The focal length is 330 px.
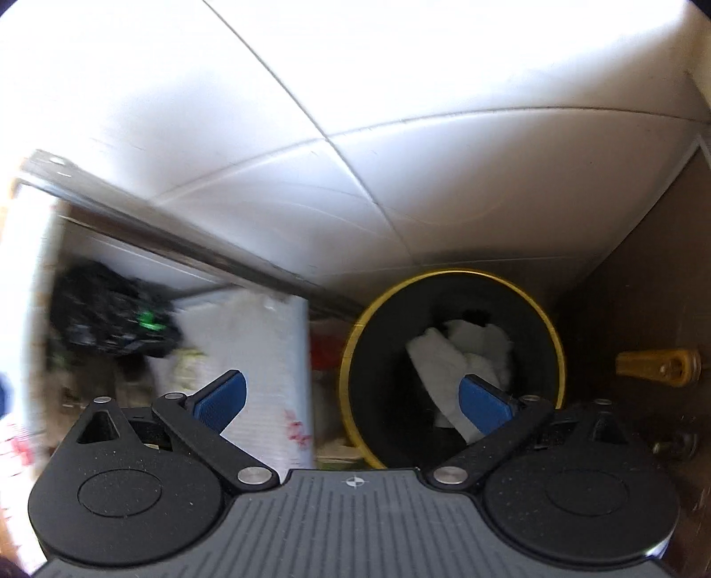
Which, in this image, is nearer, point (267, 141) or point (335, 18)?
point (335, 18)

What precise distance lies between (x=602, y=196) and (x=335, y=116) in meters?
0.24

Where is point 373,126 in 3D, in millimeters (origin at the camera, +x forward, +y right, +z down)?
(207, 10, -115)

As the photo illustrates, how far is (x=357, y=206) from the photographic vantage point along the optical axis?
313mm

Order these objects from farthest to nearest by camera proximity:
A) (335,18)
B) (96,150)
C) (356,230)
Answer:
(356,230), (96,150), (335,18)

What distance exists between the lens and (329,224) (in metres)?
0.35

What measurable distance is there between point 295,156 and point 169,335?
366mm

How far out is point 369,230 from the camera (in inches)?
14.21

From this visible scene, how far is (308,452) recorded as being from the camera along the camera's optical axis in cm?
39.2

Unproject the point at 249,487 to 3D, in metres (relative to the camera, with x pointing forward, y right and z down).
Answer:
(0.051, -0.020, 0.035)

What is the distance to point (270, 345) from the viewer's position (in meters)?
0.39

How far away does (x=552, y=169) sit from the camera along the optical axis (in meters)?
0.22

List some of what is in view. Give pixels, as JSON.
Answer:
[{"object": "black bin", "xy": [377, 391]}]

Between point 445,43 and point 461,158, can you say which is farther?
point 461,158

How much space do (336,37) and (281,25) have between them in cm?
2.9

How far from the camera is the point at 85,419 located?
0.06 meters

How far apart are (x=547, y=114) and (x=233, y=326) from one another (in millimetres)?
414

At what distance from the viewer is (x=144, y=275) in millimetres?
450
